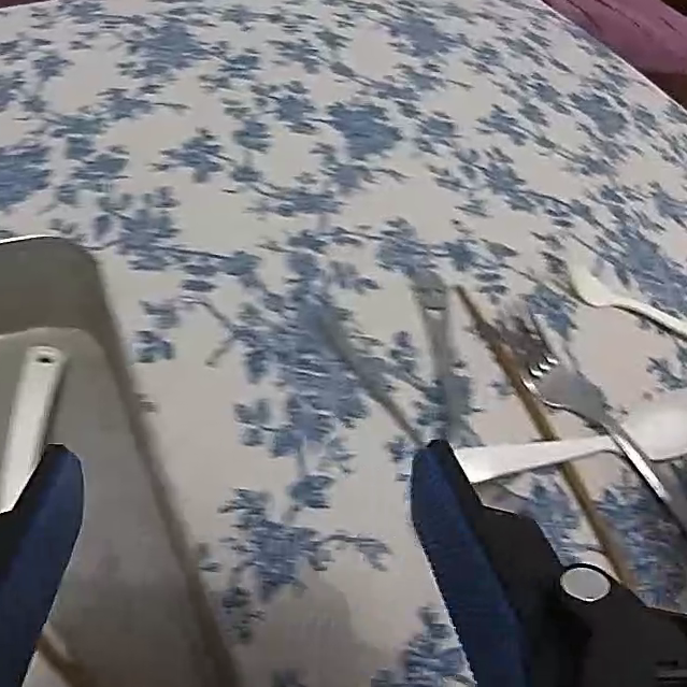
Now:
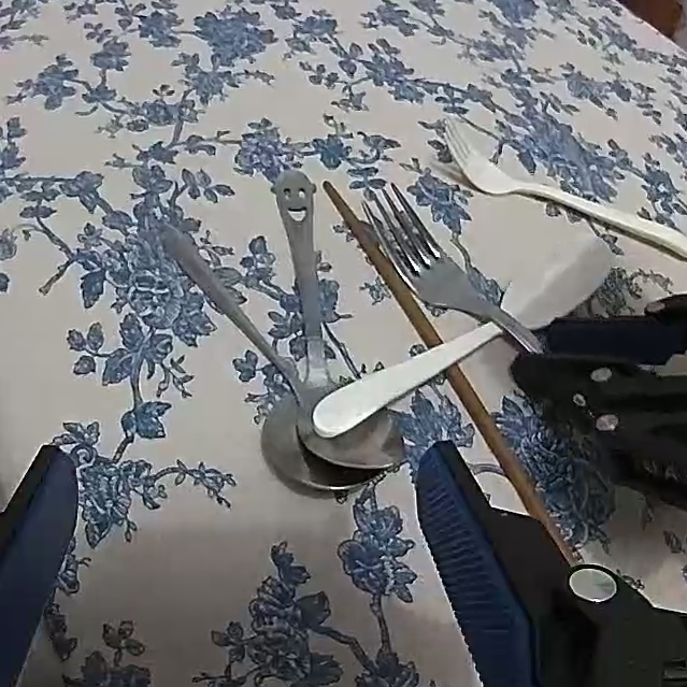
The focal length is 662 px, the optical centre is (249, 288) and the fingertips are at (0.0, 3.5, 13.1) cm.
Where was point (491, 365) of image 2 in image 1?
[604, 465]
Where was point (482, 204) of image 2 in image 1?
[586, 315]
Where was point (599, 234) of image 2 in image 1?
[681, 348]
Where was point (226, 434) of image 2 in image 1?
[381, 508]
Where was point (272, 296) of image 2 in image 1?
[416, 387]
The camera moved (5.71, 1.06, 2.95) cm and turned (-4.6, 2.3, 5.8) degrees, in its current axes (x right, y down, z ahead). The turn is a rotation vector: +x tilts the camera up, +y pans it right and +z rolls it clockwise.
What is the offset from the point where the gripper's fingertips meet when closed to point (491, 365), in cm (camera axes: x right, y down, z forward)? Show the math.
Same point in image 1: (604, 465)
Lens distortion: too large to triangulate
Depth ≈ 24.5 cm
Right of the camera ≈ 9.5 cm
Down from the camera ≈ 3.0 cm
From the fingertips = (right, down, depth) - fingertips = (9.5, 3.0, 24.5) - (0.0, 3.5, 13.1) = (9.5, -0.5, 11.4) cm
Would closing now pinch that exact spot? no
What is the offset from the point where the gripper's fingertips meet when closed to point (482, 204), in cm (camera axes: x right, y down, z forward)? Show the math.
Same point in image 1: (586, 315)
Lens distortion: too large to triangulate
Depth ≈ 30.3 cm
Right of the camera ≈ 11.2 cm
Down from the camera ≈ -4.0 cm
From the fingertips = (right, down, depth) - fingertips = (11.2, -4.0, 30.3) - (0.0, 3.5, 13.1) = (11.2, -7.5, 17.2) cm
Would closing now pinch that exact spot? no
